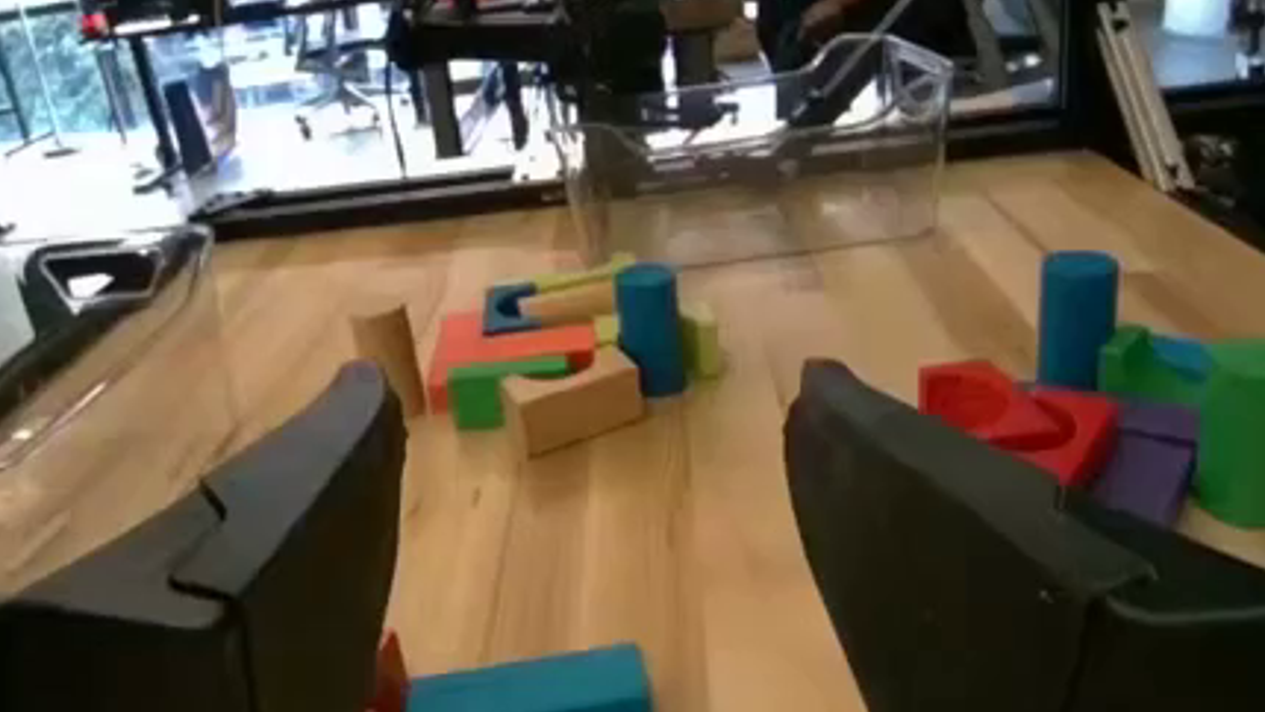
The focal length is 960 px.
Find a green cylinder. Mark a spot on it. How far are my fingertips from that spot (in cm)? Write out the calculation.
Where the fingertips would meet: at (591, 414), depth ≈ 11.0 cm
Green cylinder: at (1263, 383), depth ≈ 29.9 cm
Forward = object depth - fingertip depth = 29.9 - 11.0 = 18.9 cm
Right of the fingertips ≈ 23.1 cm
Down from the fingertips ≈ 2.4 cm
Straight-line distance = √(forward² + right² + down²) = √(18.9² + 23.1² + 2.4²) = 29.9 cm
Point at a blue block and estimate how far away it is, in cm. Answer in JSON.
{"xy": [510, 710], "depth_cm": 27.6}
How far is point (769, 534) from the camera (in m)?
0.33
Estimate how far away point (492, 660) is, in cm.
30.5
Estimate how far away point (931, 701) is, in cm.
7.6
